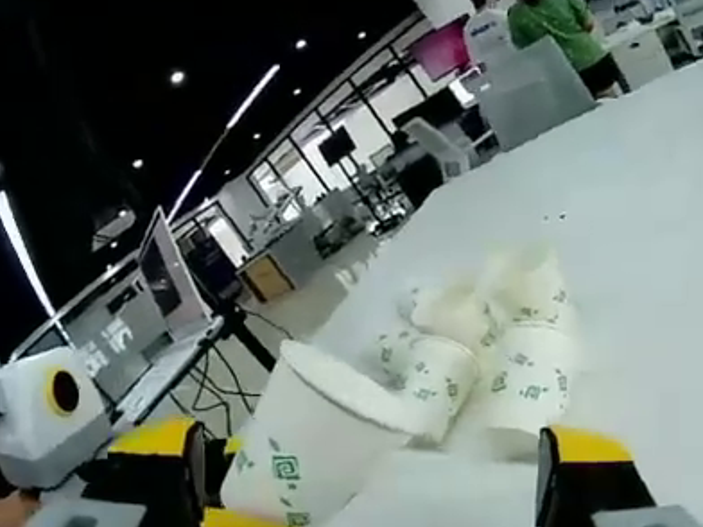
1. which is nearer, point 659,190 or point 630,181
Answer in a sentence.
In this photo, of point 659,190 and point 630,181, the one closer to the camera is point 659,190.
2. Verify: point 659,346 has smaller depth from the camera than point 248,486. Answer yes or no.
no
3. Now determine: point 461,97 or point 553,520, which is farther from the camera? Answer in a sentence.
Comparing point 461,97 with point 553,520, the object at greater depth is point 461,97.
